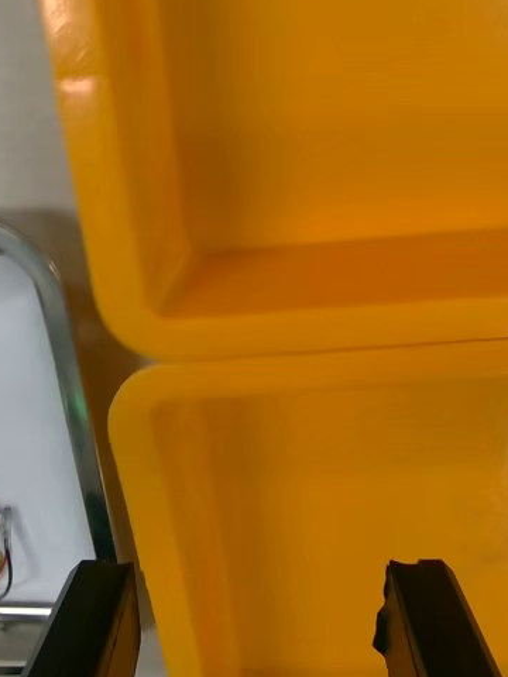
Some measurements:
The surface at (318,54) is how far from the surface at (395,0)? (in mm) 34 millimetres
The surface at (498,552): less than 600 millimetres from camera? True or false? True
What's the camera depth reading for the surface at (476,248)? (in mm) 219 millimetres
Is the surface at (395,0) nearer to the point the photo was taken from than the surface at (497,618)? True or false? True
